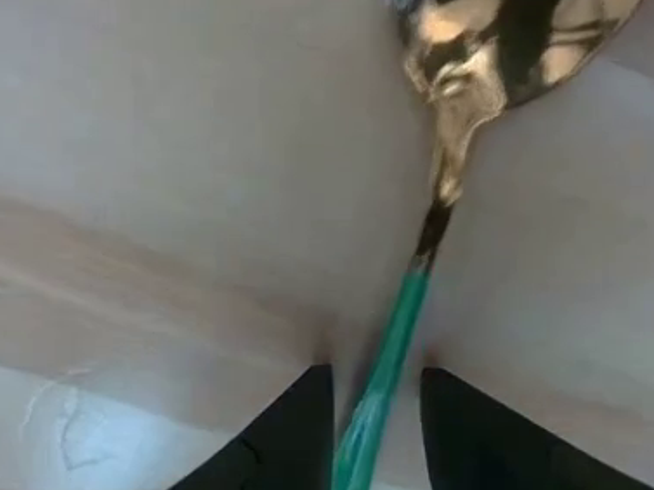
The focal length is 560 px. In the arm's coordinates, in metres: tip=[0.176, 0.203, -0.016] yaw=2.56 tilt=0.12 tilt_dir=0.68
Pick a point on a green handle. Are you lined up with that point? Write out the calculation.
Green handle: at (389, 369)
Spot straight below the gripper: (380, 391)
Error right in the image ≈ 0.000 m
Error up in the image ≈ 0.009 m
Image right, in the arm's axes = (cos(yaw), sin(yaw)) = (cos(2.56), sin(2.56)) = (-0.836, 0.549)
Image up, in the arm's axes = (-sin(yaw), cos(yaw)) = (-0.549, -0.836)
Move = error right · image right + error up · image up = 0.000 · (-0.836, 0.549) + 0.009 · (-0.549, -0.836) = (-0.005, -0.008) m
New position = tip + move = (0.176, 0.203) + (-0.005, -0.008) = (0.171, 0.195) m
Length of the move = √((-0.005)² + (-0.008)²) = 0.009 m
Lined up (within 0.02 m)? 0.009 < 0.02, so yes
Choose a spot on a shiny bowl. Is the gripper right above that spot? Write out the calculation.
Shiny bowl: at (516, 28)
Spot straight below the gripper: (380, 391)
Error right in the image ≈ 0.015 m
Error up in the image ≈ 0.064 m
Image right, in the arm's axes = (cos(yaw), sin(yaw)) = (cos(2.56), sin(2.56)) = (-0.836, 0.549)
Image up, in the arm's axes = (-sin(yaw), cos(yaw)) = (-0.549, -0.836)
Move = error right · image right + error up · image up = 0.015 · (-0.836, 0.549) + 0.064 · (-0.549, -0.836) = (-0.048, -0.045) m
New position = tip + move = (0.176, 0.203) + (-0.048, -0.045) = (0.128, 0.158) m
Length of the move = √((-0.048)² + (-0.045)²) = 0.066 m
Lined up (within 0.02 m)? 0.066 ≥ 0.02, so no
